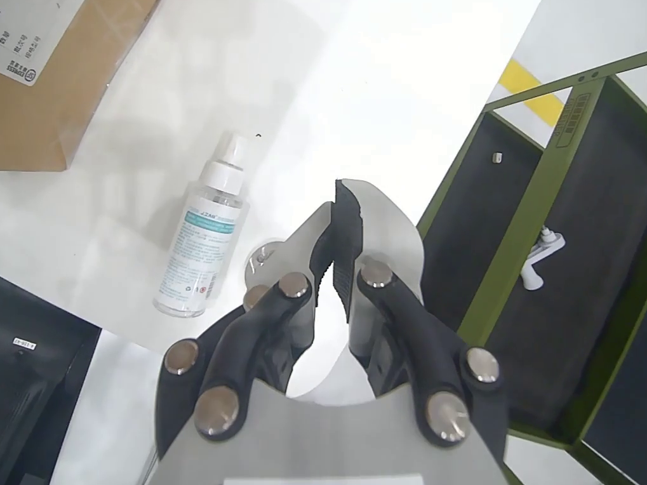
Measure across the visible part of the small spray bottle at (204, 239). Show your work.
Real size ≈ 14.7 cm
Opposite edges: (178, 317), (240, 135)
Apparent size = √((240 − 178)² + (317 − 135)²) = 192 px
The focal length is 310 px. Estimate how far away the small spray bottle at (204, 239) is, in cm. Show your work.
Distance from the camera = focal length × real size ÷ apparent size = 310 × 14.7 ÷ 192 = 23.7 cm
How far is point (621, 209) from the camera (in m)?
0.58
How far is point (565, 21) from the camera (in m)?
1.01
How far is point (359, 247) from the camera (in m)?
0.10
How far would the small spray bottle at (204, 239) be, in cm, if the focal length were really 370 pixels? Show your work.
Distance from the camera = focal length × real size ÷ apparent size = 370 × 14.7 ÷ 192 = 28.3 cm
